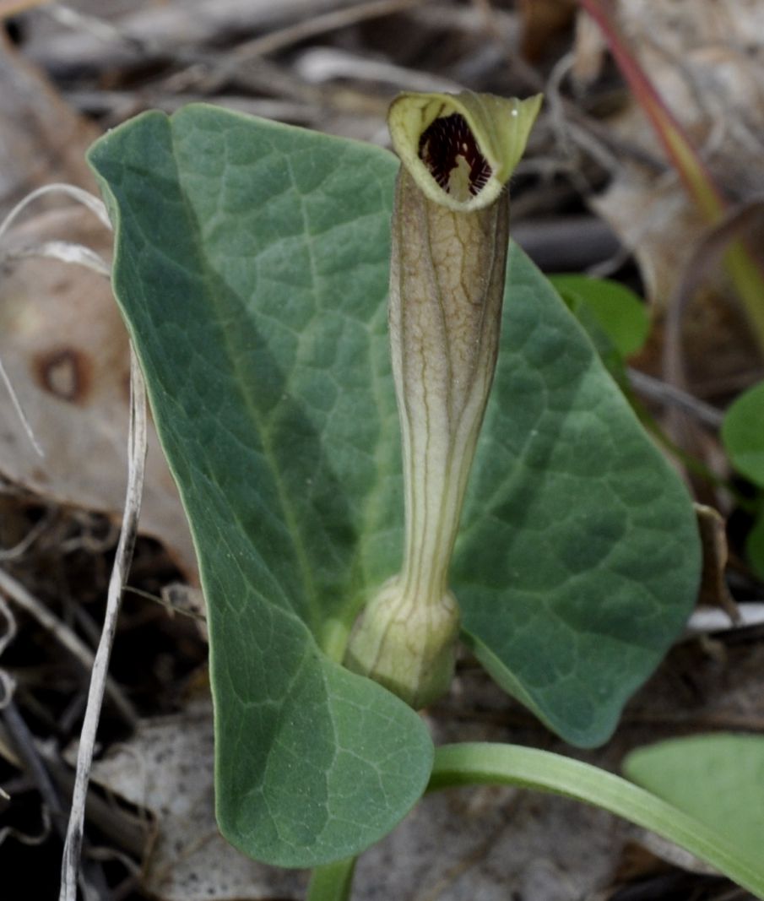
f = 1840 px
Physically, the flower tube at (441, 363) is about 3.4 cm in length.
Between the flower tube at (441, 363) and the small green leaf in background at (607, 309), the more distant from the lens is the small green leaf in background.
Between the green heart-shaped leaf at (273, 453) and the flared flower lip at (486, 136), the greater distance from the camera belongs to the green heart-shaped leaf.
The overall length of the green heart-shaped leaf at (273, 453) works out to 4.8 cm.
